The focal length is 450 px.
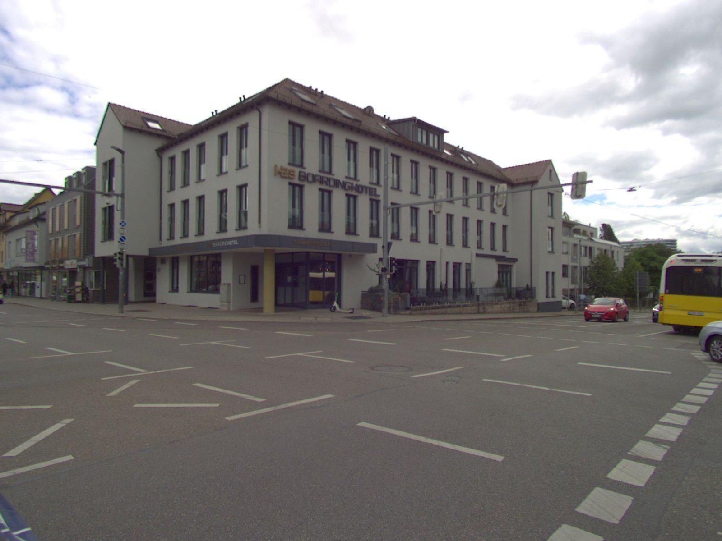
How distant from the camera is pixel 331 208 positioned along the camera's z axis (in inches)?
1010

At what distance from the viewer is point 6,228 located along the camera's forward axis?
5678cm

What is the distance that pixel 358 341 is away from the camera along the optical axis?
13.4 metres

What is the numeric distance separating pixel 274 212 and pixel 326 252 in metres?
3.33

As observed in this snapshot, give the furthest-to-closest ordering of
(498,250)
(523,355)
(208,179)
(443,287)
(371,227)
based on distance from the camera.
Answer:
1. (498,250)
2. (443,287)
3. (371,227)
4. (208,179)
5. (523,355)

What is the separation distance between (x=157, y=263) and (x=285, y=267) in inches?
447

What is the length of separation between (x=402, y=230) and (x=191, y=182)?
13910 mm

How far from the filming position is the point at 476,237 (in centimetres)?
3762

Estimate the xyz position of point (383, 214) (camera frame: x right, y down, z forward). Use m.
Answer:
(1.18, -2.85, 23.65)

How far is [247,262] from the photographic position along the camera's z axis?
25040 mm

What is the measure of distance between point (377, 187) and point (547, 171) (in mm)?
21938

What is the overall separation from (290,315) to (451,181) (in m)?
18.2

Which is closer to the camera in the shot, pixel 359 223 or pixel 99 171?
pixel 359 223

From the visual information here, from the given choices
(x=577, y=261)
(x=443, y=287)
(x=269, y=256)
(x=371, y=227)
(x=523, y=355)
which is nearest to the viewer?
(x=523, y=355)

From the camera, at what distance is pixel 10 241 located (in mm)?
53855

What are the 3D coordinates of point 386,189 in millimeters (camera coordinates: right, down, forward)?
(1296, -4114, 23650)

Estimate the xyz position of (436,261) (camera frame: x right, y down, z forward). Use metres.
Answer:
(5.44, -0.67, 33.04)

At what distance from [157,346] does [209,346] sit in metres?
1.54

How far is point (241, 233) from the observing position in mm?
24008

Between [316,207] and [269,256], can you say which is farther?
[316,207]

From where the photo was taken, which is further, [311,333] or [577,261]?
[577,261]

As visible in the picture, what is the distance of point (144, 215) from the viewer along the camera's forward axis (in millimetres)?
29942

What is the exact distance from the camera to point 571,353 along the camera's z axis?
37.1 feet
